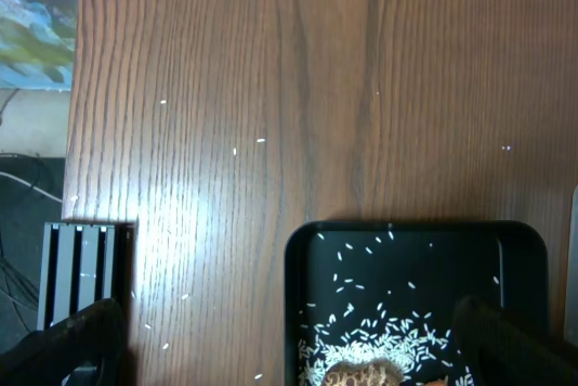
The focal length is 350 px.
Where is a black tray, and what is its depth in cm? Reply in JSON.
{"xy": [444, 256], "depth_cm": 28.6}
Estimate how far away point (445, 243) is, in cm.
28.7
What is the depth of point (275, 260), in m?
0.294
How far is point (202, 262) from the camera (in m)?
0.296
